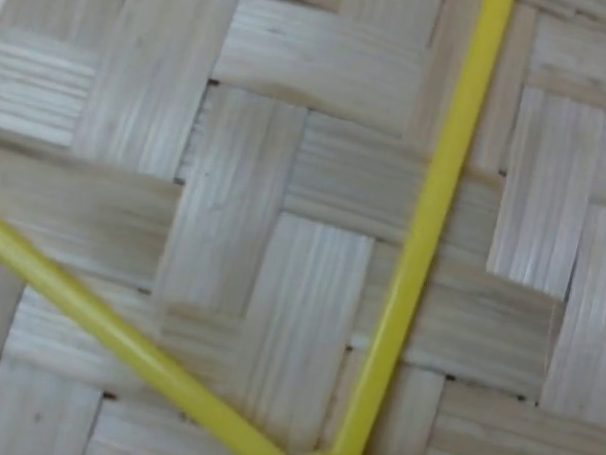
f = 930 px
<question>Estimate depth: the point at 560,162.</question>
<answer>4.7 in</answer>
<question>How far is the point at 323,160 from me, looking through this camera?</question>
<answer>4.5 in</answer>
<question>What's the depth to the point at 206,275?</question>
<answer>4.5 in</answer>
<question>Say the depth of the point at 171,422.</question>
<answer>4.4 in</answer>
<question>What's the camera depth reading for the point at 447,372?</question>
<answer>4.6 in</answer>
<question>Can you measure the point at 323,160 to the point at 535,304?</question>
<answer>1.3 in</answer>
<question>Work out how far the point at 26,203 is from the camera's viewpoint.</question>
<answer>4.6 in</answer>
